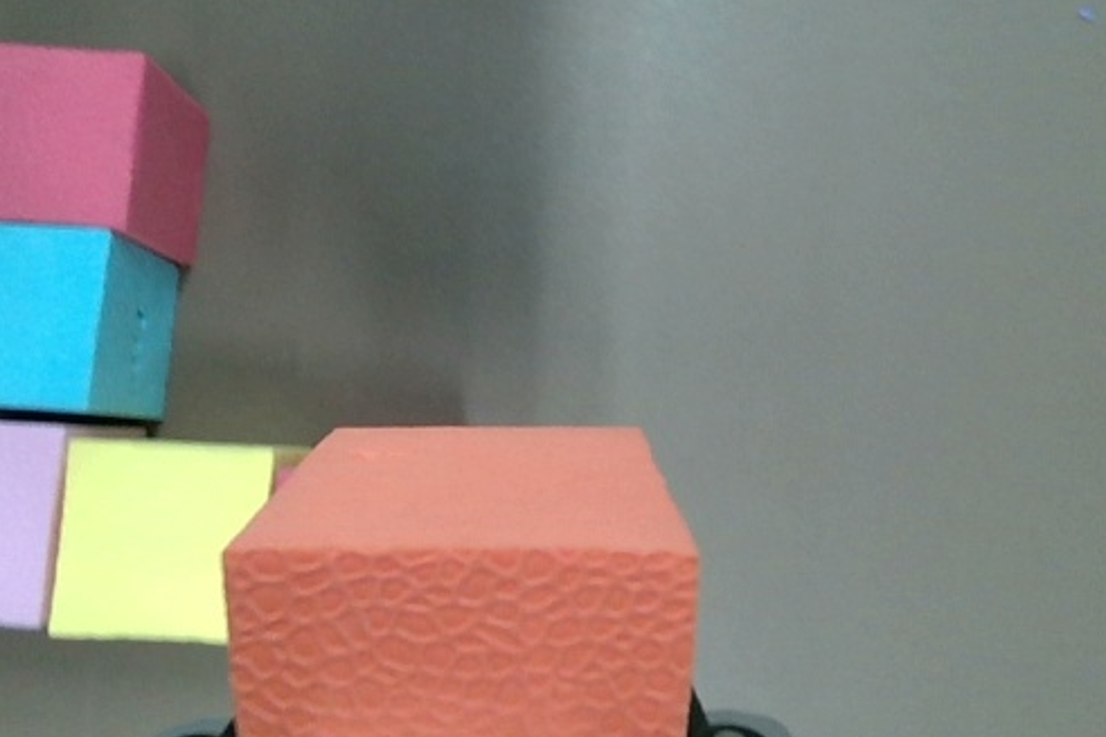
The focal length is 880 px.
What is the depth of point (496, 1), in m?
0.346
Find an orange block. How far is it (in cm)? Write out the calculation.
Position in the image: (467, 602)
Opposite edges: (230, 653), (692, 653)
Span in pixels = 692 - 230 = 462 px
Actual span: about 5.6 cm
Depth = focal length * actual span / span in pixels = 880 * 5.6 / 462 = 10.7 cm
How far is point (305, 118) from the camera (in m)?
0.340
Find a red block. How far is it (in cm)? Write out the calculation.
Position in the image: (70, 136)
Opposite edges: (70, 223), (95, 51)
Span in pixels = sqrt((95 - 70)^2 + (223 - 51)^2) = 174 px
Actual span: about 5.8 cm
Depth = focal length * actual span / span in pixels = 880 * 5.8 / 174 = 29.3 cm
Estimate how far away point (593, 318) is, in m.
0.332
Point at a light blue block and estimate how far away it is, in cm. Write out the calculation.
Position in the image: (34, 316)
Opposite edges: (33, 411), (46, 227)
Span in pixels = sqrt((46 - 33)^2 + (411 - 227)^2) = 184 px
Actual span: about 5.8 cm
Depth = focal length * actual span / span in pixels = 880 * 5.8 / 184 = 27.7 cm
